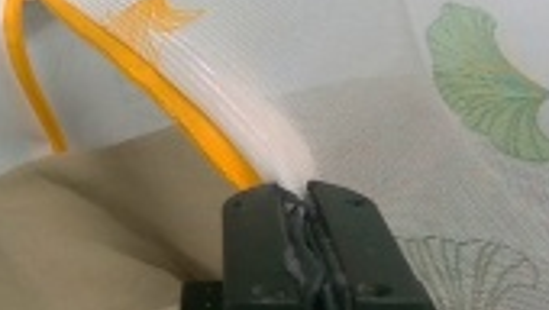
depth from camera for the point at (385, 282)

Estimated at 8.3 cm.

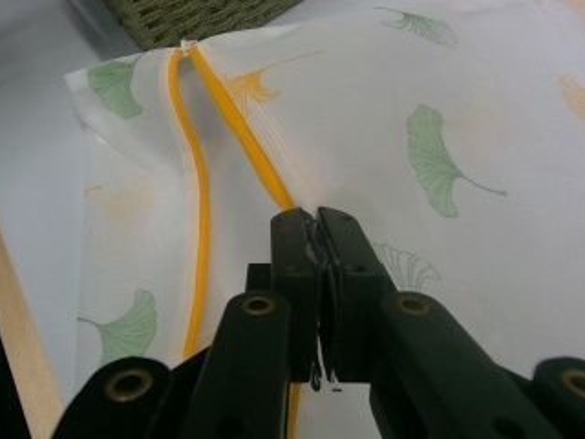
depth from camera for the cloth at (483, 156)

Estimated at 24.0 cm.

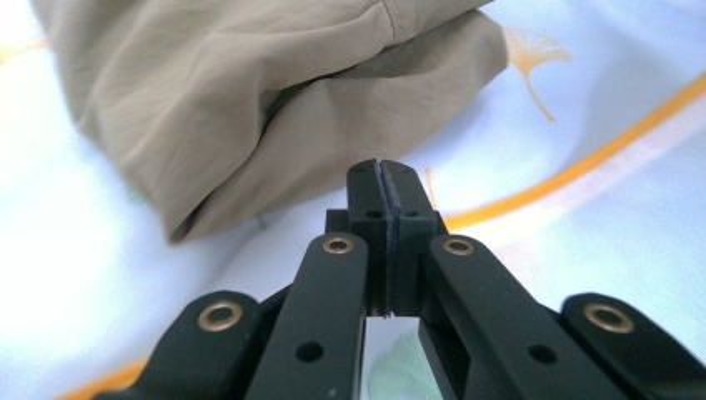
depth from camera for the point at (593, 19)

Estimated at 22.4 cm.

